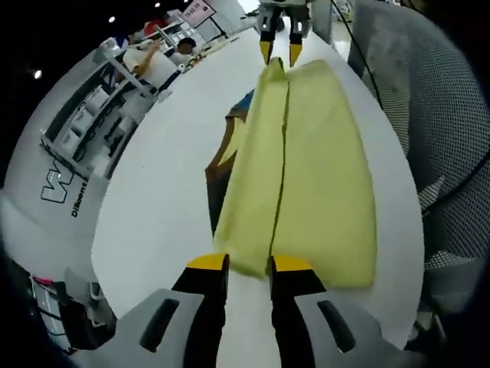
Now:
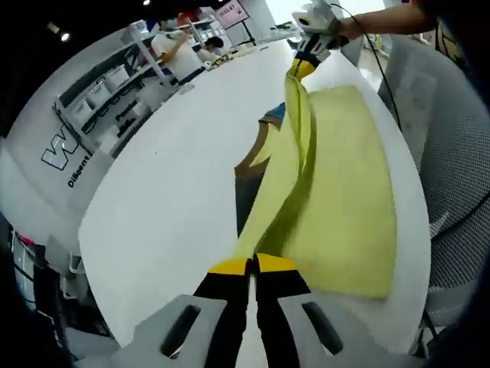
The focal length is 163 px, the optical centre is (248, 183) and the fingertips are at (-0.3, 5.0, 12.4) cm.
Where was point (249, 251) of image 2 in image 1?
[227, 247]
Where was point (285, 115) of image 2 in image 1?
[252, 105]
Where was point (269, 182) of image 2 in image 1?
[238, 178]
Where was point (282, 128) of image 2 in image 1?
[247, 120]
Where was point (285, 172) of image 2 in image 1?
[256, 163]
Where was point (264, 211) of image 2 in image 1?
[234, 208]
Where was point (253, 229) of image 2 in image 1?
[227, 226]
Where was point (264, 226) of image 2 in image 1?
[237, 222]
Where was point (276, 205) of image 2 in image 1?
[248, 200]
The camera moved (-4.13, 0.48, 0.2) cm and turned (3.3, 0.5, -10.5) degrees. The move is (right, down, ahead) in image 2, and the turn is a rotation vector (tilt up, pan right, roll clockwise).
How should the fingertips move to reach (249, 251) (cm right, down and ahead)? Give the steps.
Match in image 1: (227, 247)
Lens distortion: too large to triangulate
Estimated depth ≈ 14.8 cm
Right of the camera ≈ 0.1 cm
Down from the camera ≈ 6.6 cm
Offset = (right, down, depth) − fingertips = (0.1, 6.6, 14.8) − (-0.3, 5.0, 12.4) = (0.4, 1.6, 2.4) cm
If I closed now, would that point be between the fingertips? no
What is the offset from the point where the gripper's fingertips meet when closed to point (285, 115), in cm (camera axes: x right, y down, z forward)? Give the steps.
Match in image 1: (252, 105)
Lens distortion: too large to triangulate
Estimated depth ≈ 23.9 cm
Right of the camera ≈ 6.0 cm
Down from the camera ≈ -10.9 cm
Offset = (right, down, depth) − fingertips = (6.0, -10.9, 23.9) − (-0.3, 5.0, 12.4) = (6.3, -15.9, 11.5) cm
If I closed now, would that point be between the fingertips? no
